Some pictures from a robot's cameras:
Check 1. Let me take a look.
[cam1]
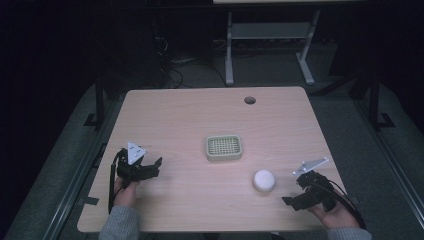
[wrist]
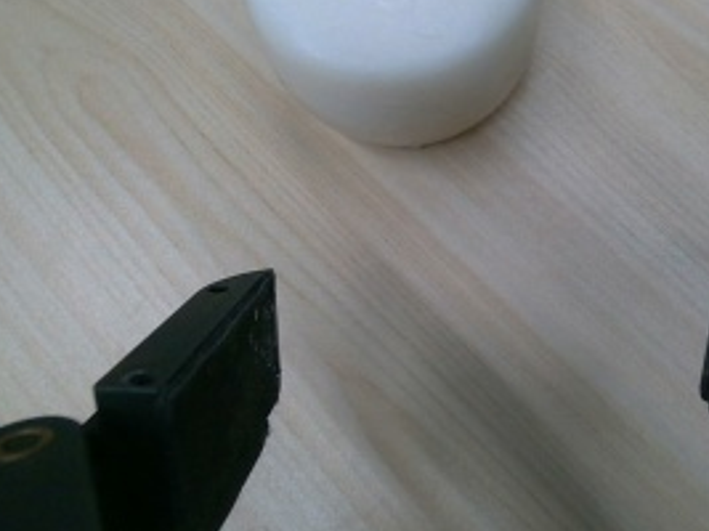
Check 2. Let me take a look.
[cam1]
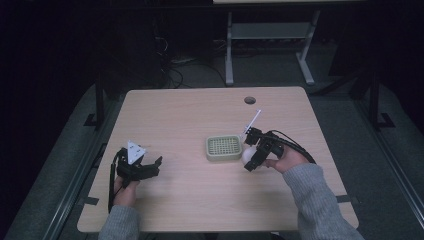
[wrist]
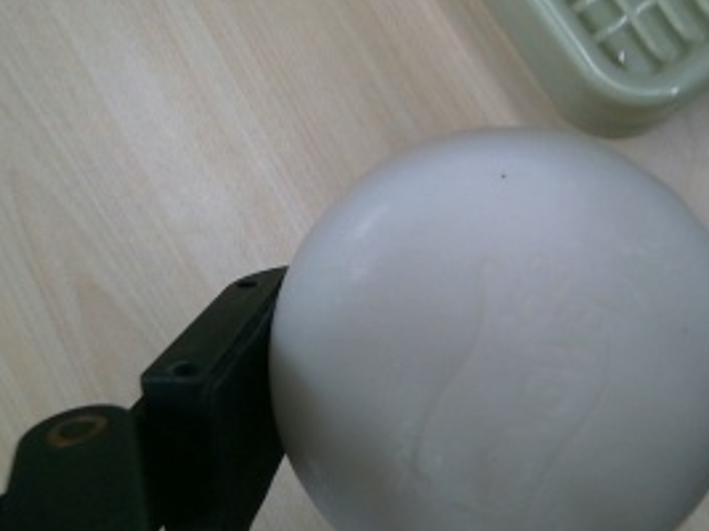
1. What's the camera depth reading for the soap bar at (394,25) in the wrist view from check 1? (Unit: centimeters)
11.1 cm
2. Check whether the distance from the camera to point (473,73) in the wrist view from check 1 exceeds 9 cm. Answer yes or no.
yes
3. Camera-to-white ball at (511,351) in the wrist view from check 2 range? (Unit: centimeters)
6.6 cm
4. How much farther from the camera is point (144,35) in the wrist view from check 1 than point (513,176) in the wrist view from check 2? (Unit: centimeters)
9.7 cm
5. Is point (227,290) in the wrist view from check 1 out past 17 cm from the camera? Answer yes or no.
no
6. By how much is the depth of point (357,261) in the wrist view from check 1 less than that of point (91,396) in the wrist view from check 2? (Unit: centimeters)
5.7 cm
